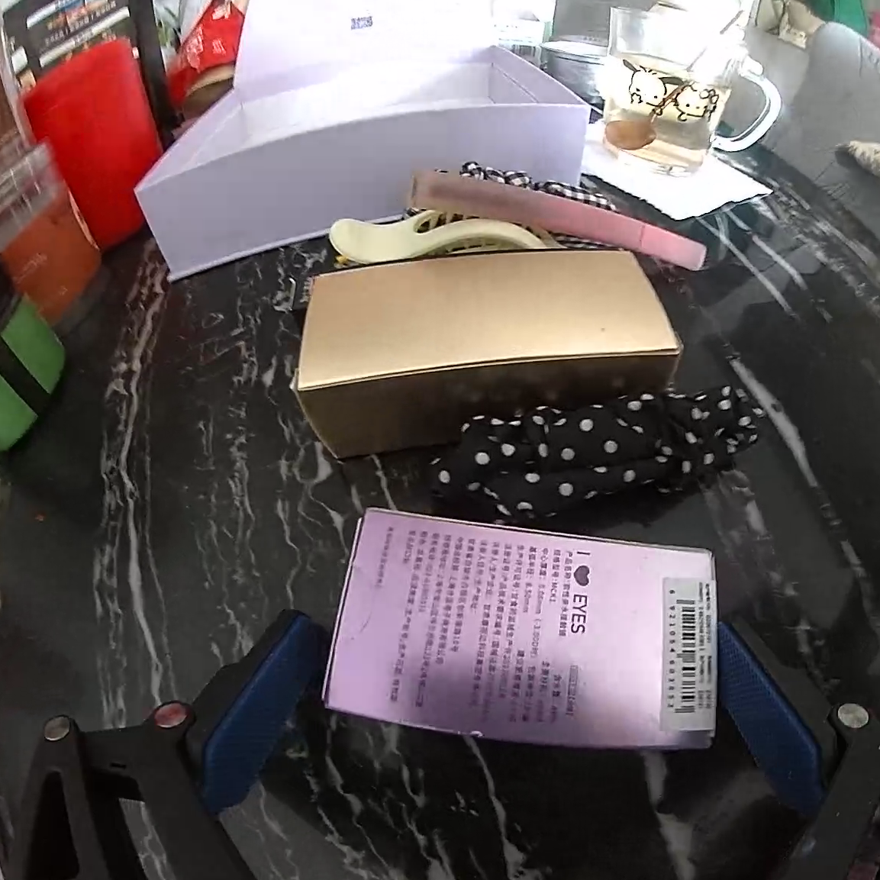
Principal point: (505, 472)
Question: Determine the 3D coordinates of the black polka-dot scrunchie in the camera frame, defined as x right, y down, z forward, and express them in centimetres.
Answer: [1.9, -0.7, 11.3]

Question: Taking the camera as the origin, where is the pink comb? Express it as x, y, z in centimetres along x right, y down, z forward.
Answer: [1.8, -9.5, 14.7]

